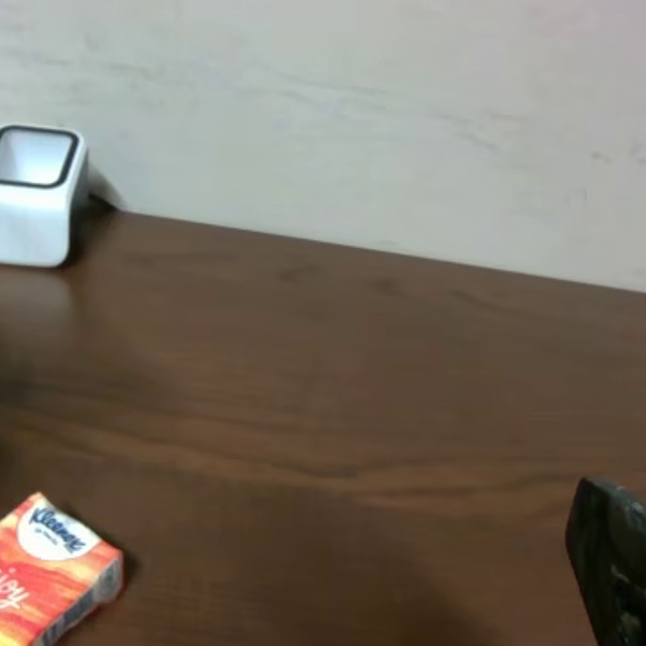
forward end effector travel left to the small orange tissue packet @ (52, 566) (meters)	0.092
the small orange tissue packet @ (52, 566) lateral position vs fingertips (meters; use signs: + is right)	-0.083
